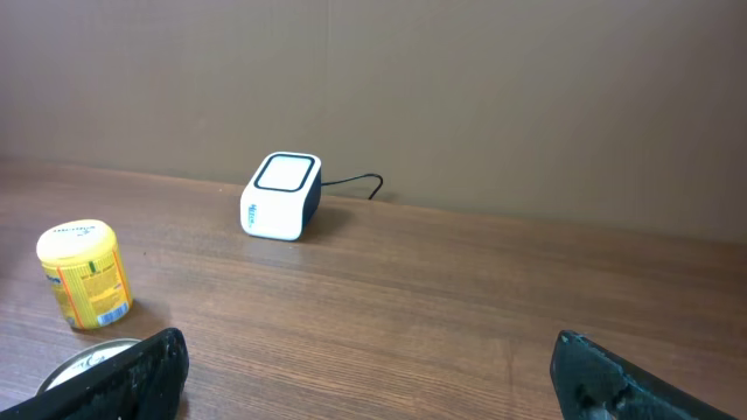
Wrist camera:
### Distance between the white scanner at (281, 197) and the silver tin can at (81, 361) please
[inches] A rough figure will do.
Close to 11in.

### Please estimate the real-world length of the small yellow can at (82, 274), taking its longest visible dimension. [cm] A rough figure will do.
I'd say 10cm.

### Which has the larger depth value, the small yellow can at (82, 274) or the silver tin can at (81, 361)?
The small yellow can is deeper.

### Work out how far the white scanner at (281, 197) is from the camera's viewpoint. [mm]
About 506mm from the camera.

